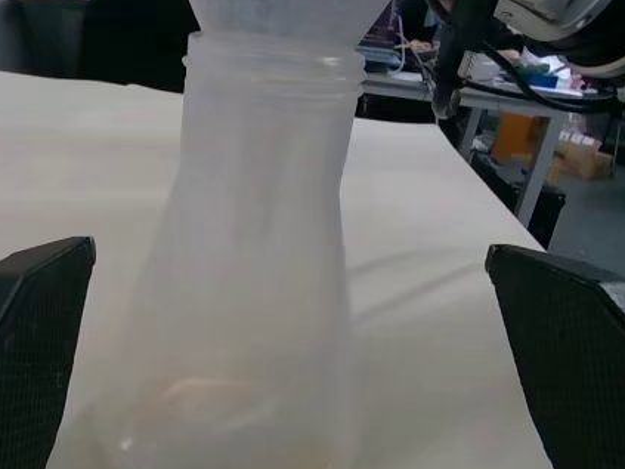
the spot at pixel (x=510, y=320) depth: 3.9in
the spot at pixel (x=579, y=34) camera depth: 11.1in
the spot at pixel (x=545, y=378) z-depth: 3.4in
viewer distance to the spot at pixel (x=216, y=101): 5.1in
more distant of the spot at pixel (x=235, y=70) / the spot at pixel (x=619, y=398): the spot at pixel (x=235, y=70)
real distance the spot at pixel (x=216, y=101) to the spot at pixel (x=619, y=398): 3.7in
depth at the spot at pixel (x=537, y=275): 3.6in
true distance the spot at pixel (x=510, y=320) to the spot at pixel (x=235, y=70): 2.9in
